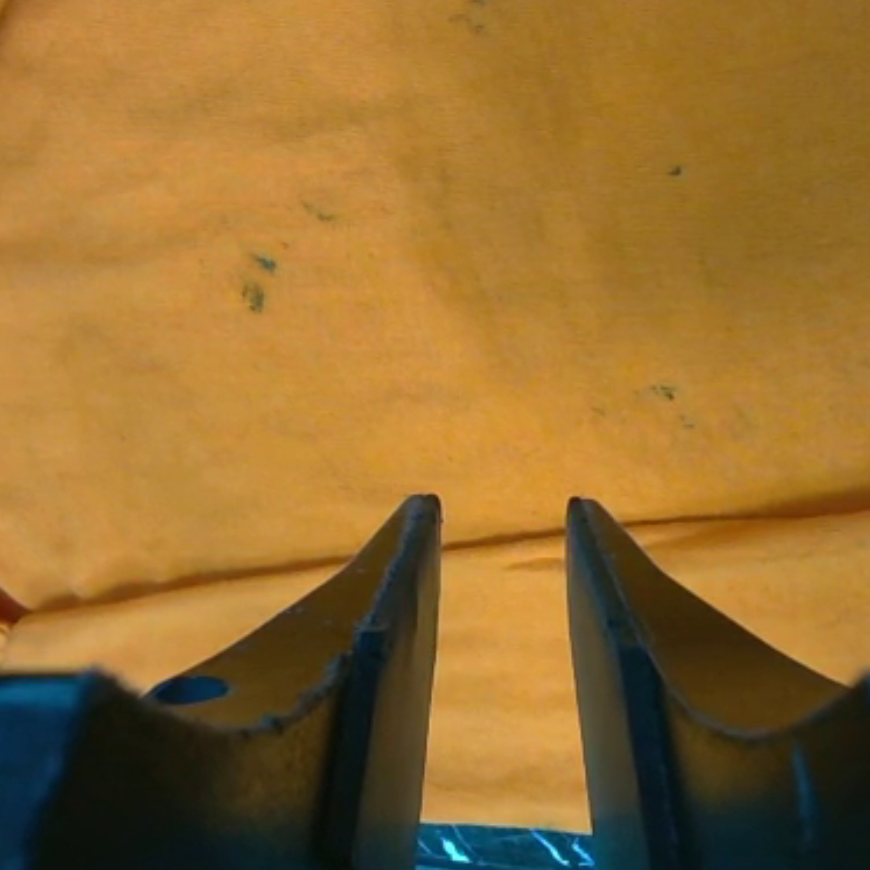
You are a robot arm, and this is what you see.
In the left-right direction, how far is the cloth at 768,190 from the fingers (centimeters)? 4.6 to the right
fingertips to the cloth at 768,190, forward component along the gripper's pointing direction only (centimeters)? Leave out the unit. 4.6
